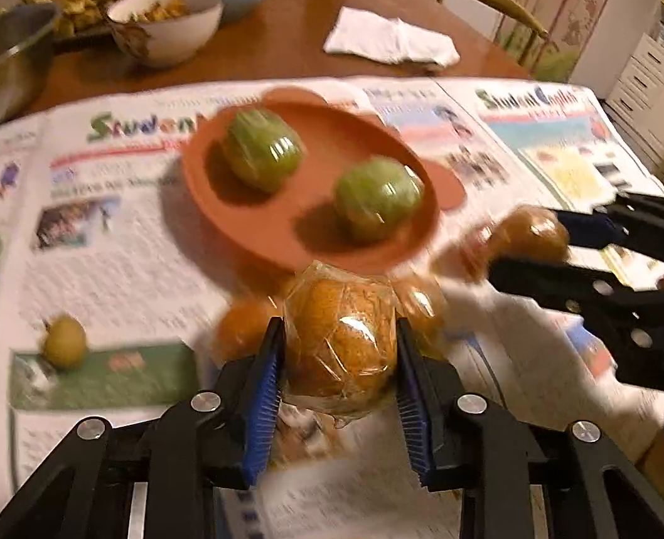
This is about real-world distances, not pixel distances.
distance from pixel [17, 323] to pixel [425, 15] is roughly 66.3 cm
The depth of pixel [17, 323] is 15.2 cm.
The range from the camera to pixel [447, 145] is 29.6 cm.
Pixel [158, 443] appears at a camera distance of 6.6 cm.
